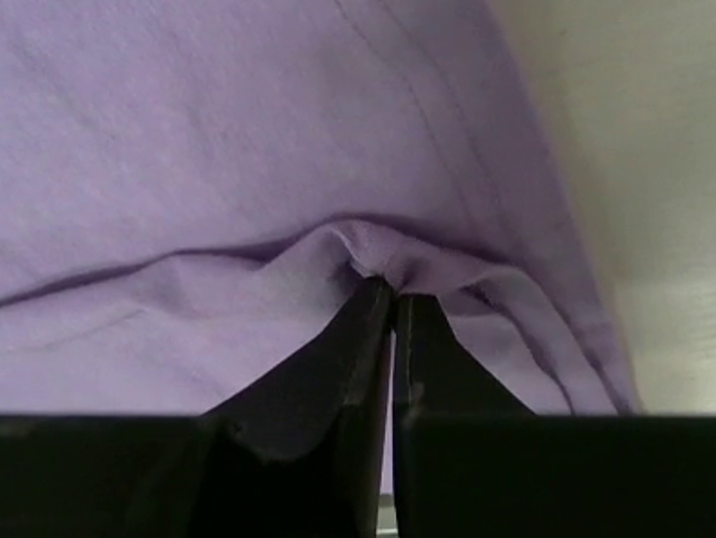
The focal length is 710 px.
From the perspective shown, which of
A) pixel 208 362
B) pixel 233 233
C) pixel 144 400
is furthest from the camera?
pixel 144 400

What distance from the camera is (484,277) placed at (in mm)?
149

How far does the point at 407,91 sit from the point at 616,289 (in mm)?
71

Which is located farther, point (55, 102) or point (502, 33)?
point (55, 102)

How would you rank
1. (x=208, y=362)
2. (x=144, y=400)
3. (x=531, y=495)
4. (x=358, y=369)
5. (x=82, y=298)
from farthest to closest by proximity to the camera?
(x=144, y=400) > (x=208, y=362) > (x=82, y=298) > (x=358, y=369) > (x=531, y=495)

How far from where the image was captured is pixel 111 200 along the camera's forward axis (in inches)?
5.95

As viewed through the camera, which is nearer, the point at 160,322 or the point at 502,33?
the point at 502,33

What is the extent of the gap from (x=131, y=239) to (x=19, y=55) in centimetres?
4.8

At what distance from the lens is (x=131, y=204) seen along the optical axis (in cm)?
15.1

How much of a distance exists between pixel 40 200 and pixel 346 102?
7.3 cm

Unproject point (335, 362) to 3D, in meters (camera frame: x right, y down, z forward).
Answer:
(-0.003, 0.013, 0.100)

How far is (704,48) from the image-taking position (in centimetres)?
10.5

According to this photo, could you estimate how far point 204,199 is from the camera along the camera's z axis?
147 mm

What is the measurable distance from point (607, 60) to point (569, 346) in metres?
0.079

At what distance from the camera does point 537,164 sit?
12.6cm

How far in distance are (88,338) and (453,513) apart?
17.8cm

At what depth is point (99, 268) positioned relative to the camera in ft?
0.563

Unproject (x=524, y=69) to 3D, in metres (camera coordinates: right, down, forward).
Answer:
(0.027, -0.033, 0.113)

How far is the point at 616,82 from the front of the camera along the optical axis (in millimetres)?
113

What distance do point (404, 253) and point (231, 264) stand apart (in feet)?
0.130

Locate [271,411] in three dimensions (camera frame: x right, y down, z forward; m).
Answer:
(-0.009, 0.016, 0.082)

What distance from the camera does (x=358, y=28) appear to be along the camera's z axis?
0.361 ft
